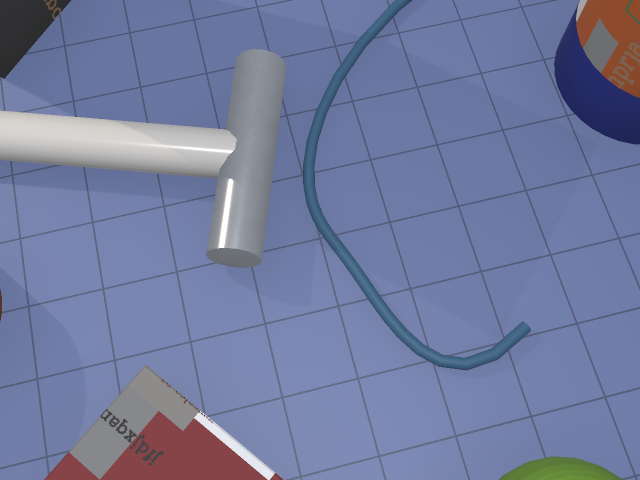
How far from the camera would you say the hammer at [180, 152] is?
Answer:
It's 0.387 metres away.
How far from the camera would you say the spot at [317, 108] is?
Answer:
It's 0.418 metres away.
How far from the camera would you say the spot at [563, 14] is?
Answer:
It's 0.447 metres away.
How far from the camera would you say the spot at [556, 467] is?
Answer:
It's 0.305 metres away.
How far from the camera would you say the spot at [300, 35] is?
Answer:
It's 0.441 metres away.
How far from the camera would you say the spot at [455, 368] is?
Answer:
It's 0.369 metres away.
